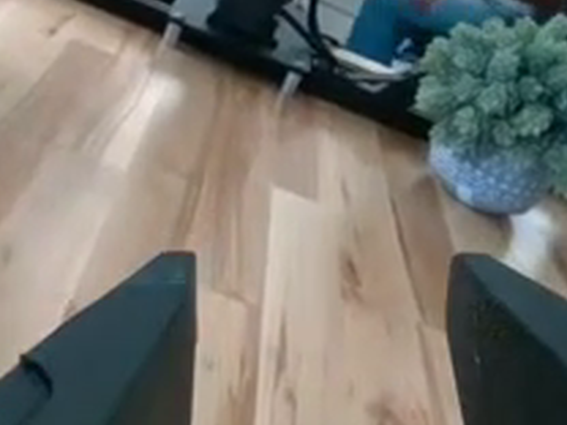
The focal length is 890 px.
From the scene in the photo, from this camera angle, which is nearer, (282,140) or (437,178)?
(282,140)

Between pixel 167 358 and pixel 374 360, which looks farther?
pixel 374 360

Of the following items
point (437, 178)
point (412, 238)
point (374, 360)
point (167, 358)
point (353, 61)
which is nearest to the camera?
point (167, 358)

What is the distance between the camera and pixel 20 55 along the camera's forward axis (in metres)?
0.58

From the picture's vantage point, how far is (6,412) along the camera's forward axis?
0.07 metres

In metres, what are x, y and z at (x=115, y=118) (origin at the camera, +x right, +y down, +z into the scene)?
(-0.108, -0.061, 0.563)

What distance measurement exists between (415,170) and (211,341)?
34.3 centimetres

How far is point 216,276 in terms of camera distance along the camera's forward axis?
454mm

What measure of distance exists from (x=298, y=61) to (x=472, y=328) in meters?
0.67

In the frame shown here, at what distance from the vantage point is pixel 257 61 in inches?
29.18

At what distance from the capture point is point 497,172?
65.0 centimetres

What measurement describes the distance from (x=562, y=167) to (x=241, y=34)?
0.29 metres

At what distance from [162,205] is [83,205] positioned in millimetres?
50

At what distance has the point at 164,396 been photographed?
0.265 feet

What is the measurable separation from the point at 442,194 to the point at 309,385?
313 millimetres

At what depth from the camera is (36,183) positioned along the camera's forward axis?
456 mm

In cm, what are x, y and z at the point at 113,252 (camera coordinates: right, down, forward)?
(-8.4, 1.9, 43.4)

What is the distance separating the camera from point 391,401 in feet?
1.39

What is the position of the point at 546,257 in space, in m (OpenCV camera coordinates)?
(0.193, 0.032, 0.661)

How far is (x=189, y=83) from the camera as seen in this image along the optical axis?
2.191 feet

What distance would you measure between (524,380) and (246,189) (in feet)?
1.53

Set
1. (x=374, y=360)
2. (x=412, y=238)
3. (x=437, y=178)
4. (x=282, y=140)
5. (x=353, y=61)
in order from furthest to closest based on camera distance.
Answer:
(x=353, y=61) > (x=437, y=178) > (x=282, y=140) > (x=412, y=238) > (x=374, y=360)

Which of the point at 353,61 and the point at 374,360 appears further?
the point at 353,61
